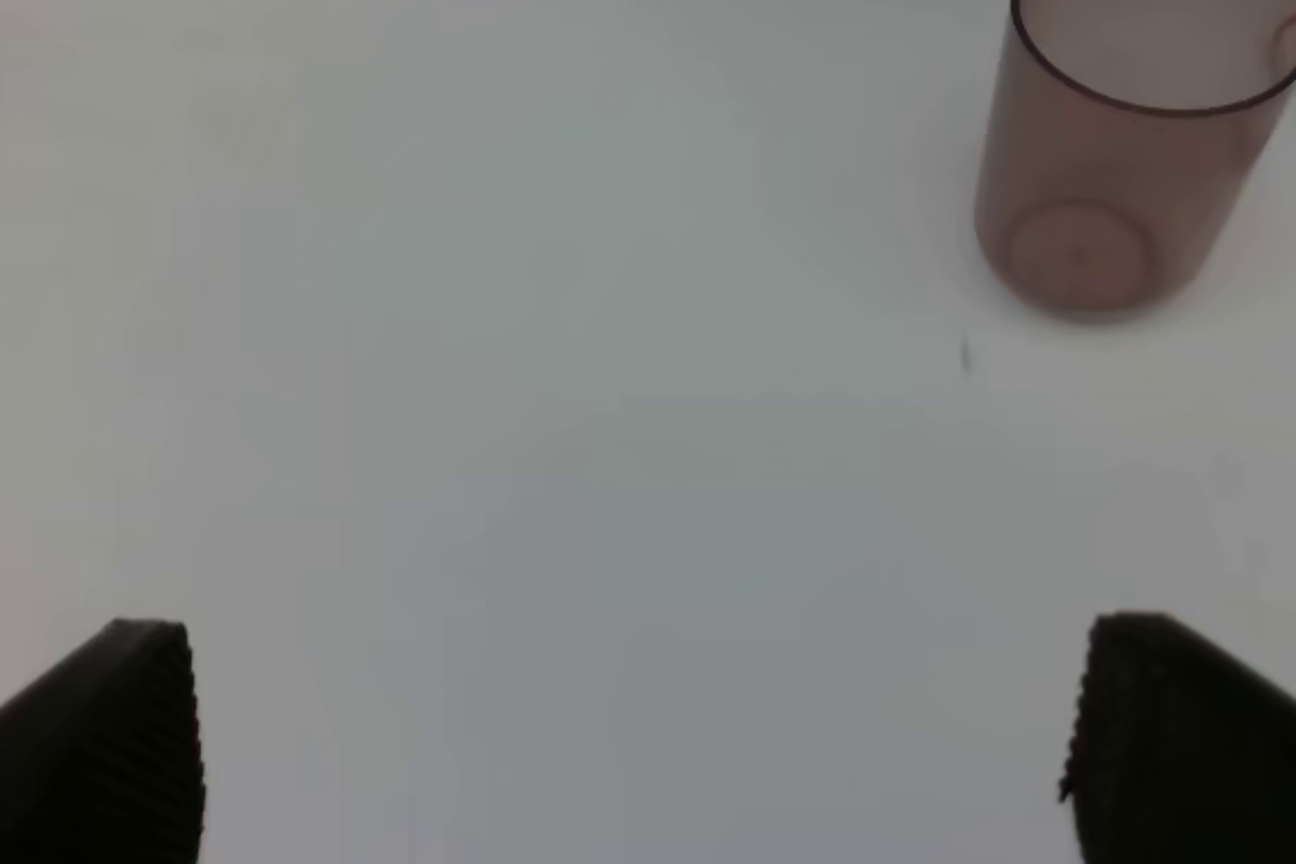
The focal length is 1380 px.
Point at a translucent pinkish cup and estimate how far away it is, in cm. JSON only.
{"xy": [1160, 42], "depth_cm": 37.4}
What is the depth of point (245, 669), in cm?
35.6
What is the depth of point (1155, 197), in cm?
33.9
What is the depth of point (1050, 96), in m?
0.328
